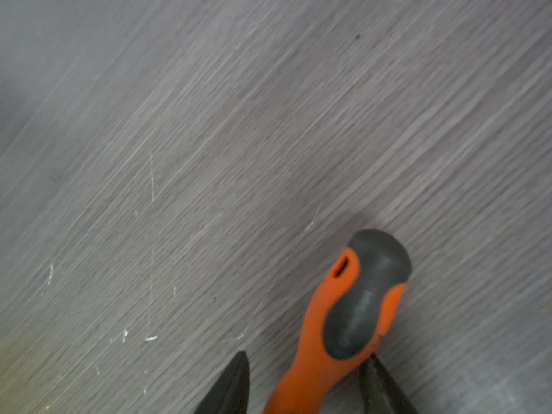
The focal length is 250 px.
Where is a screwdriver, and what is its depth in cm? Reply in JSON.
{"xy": [340, 314], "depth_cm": 7.8}
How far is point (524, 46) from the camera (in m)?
0.09
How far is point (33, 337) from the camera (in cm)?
15.1
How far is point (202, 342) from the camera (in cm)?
11.7
